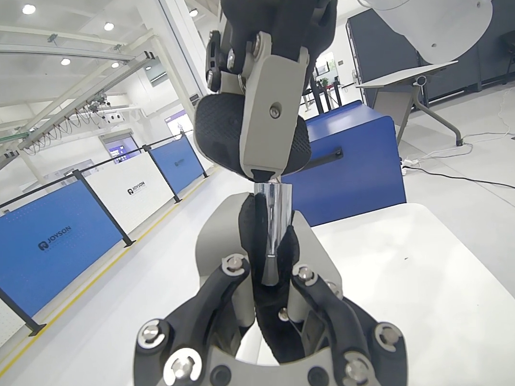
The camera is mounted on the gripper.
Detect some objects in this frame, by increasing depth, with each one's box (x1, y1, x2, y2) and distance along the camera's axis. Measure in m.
1. blue box: [282, 101, 406, 226], 0.625 m
2. white folding table: [356, 60, 463, 146], 2.267 m
3. white barrier panel: [86, 153, 173, 233], 3.616 m
4. blue barrier panel: [151, 136, 204, 193], 4.784 m

